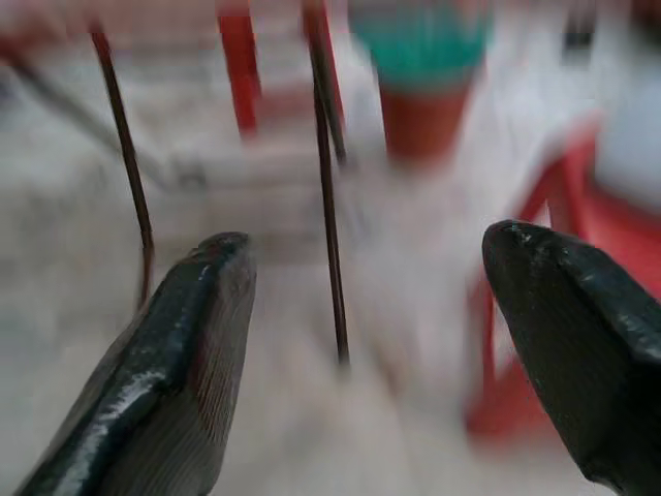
### From the camera, how far is the blurred teal-and-red container at (418, 73) in m?
0.882

### From the camera, how far is the spot at pixel (317, 350) in m?
0.843

### From the camera, how far is the spot at pixel (313, 373) in m?
0.822

### From the camera, how far is the spot at pixel (342, 349) in m?
0.831

### From the camera, how far is the spot at pixel (199, 328) in m?
0.061

